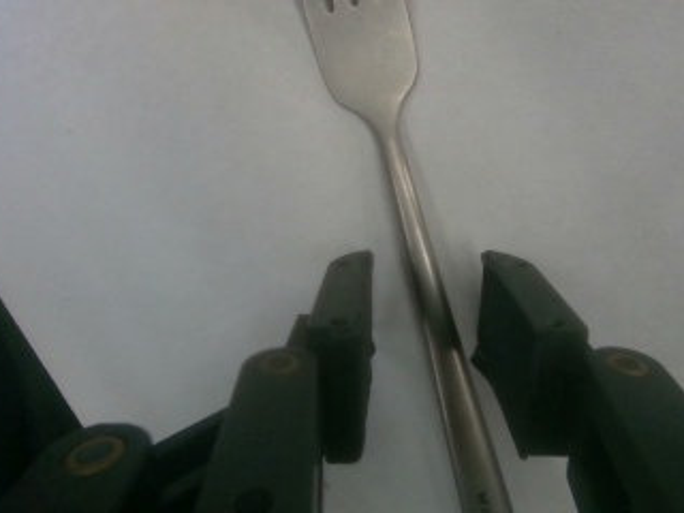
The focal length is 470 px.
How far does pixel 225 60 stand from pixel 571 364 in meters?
0.10

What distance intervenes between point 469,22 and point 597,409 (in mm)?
93

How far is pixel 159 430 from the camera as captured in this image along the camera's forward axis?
127 mm

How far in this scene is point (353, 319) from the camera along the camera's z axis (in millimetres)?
73

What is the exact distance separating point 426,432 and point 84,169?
0.363 feet

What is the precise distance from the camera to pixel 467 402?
113 millimetres

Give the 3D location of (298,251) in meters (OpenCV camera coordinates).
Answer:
(-0.011, -0.001, 0.119)

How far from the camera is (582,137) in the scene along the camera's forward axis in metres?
0.11

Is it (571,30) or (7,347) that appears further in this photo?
(7,347)

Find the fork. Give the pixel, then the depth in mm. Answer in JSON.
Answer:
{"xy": [405, 214], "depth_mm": 115}

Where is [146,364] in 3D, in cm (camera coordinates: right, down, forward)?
(-5.1, 2.8, 12.7)

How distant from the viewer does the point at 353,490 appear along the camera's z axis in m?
0.12

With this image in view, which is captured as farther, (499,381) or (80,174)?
(80,174)

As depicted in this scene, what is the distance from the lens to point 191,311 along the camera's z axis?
4.88 inches

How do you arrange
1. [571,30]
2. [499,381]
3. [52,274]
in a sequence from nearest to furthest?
[499,381]
[571,30]
[52,274]

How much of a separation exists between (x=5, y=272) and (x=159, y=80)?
65 millimetres

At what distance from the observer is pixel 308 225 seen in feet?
0.39

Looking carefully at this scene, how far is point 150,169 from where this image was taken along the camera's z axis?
12.3 centimetres
